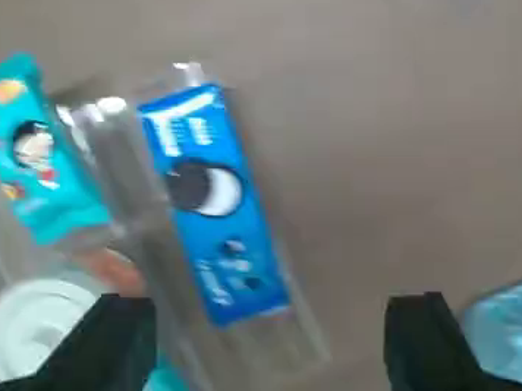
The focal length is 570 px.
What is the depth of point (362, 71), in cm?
49.9
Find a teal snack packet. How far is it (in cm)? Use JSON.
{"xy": [8, 114], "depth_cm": 36.5}
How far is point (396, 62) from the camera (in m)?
0.500
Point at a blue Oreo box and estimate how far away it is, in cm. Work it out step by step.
Location: (223, 230)
Edges: (177, 92), (251, 316)
Apparent size = √((251 − 177)² + (316 − 92)²) = 236 px
Physical size ≈ 17.5 cm
Distance = focal length × physical size / apparent size = 570 × 17.5 / 236 = 42.3 cm
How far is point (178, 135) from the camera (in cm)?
41.2
